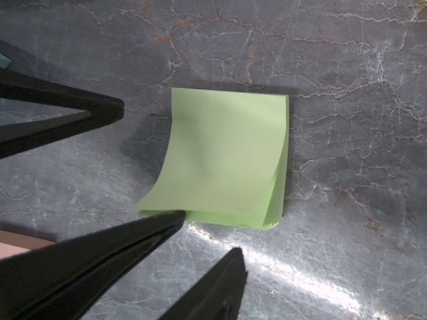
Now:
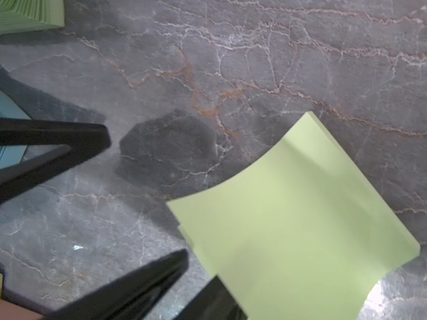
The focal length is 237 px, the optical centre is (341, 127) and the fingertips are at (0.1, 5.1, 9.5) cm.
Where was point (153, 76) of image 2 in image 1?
[119, 15]
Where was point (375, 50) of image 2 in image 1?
out of view
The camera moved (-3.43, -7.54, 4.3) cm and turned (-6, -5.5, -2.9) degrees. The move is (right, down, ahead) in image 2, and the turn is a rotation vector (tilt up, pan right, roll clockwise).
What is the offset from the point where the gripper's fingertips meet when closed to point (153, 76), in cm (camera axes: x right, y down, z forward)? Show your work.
Same point in image 1: (119, 15)
Lens distortion: small
Without the rotation = (119, 15) rotated by (6, 5.5, 2.9) degrees = (154, -17)
Parallax in y = -17 - 76 = -93 px
Pixels from centre = -17 - 127 = -144 px
Depth = (focal length * move down - pixels from centre * move ahead) / parallax = (237 * (-7.54) - (-144) * 4.3) / (-93) = (-1786.98 - (-619.2)) / (-93) = -1167.78 / (-93) = 12.6 cm
Right of the camera ≈ -10.0 cm
Down from the camera ≈ -2.5 cm
From the fingertips = (right, down, depth) - fingertips = (-10.0, -2.5, 12.6) - (0.1, 5.1, 9.5) = (-10.1, -7.6, 3.1) cm
Between the fingers? no
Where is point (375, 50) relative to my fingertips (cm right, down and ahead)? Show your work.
Same point in image 1: out of view, so can't triangulate
Depth by eye ≈ 11.6 cm
Right of the camera ≈ 1.6 cm
Down from the camera ≈ -3.5 cm
From the fingertips = (right, down, depth) - fingertips = (1.6, -3.5, 11.6) - (0.1, 5.1, 9.5) = (1.5, -8.6, 2.1) cm
Between the fingers? no
